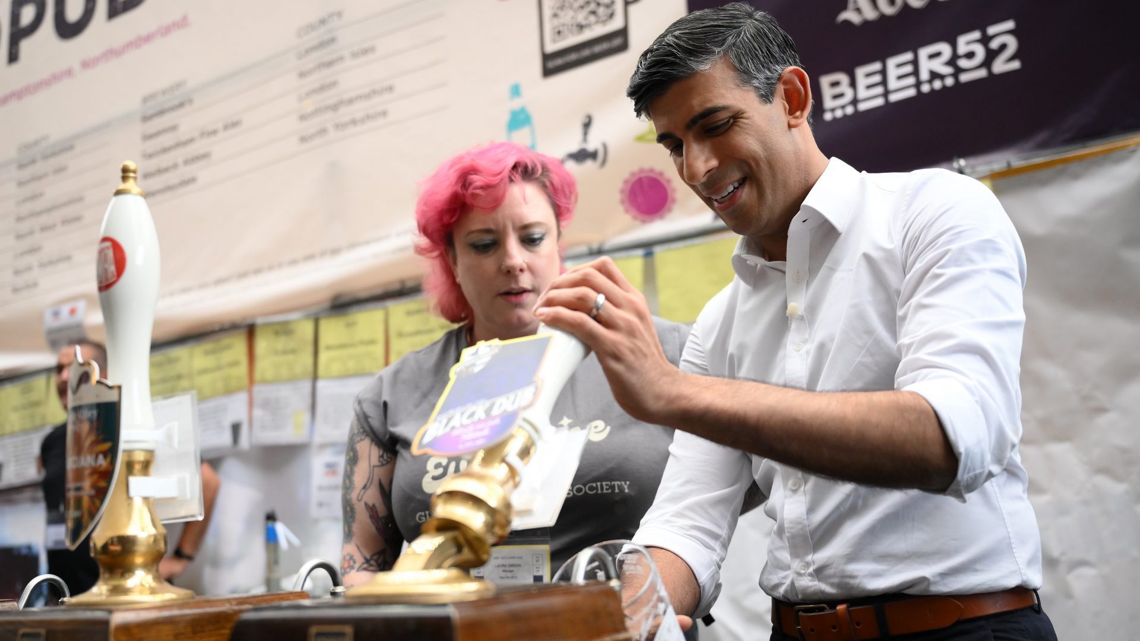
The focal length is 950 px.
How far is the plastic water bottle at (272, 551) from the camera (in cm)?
252.5
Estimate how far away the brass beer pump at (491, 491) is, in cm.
68.8
